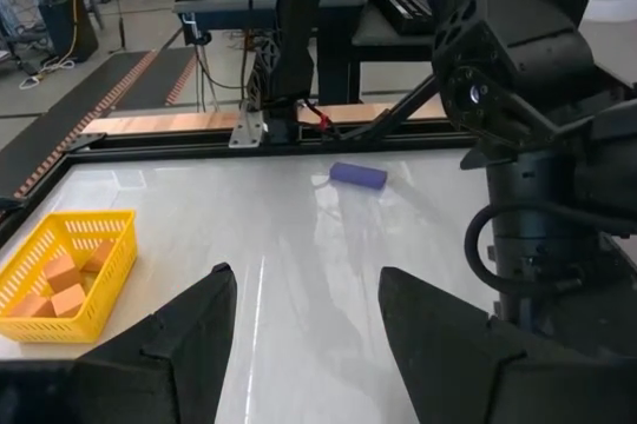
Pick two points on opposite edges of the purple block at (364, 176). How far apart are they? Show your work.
Actual size: about 8.0 cm
Edges: (330, 169), (385, 181)
Size in the image = sqrt((385 - 330)^2 + (181 - 169)^2) = 56 px
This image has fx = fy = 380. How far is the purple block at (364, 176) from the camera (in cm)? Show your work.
Depth = focal length * actual size / size in the image = 380 * 8.0 / 56 = 54.3 cm
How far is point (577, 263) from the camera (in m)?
0.220
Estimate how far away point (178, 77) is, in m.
3.311
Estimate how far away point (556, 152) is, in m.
0.212
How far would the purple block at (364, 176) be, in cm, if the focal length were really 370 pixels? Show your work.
Depth = focal length * actual size / size in the image = 370 * 8.0 / 56 = 52.9 cm
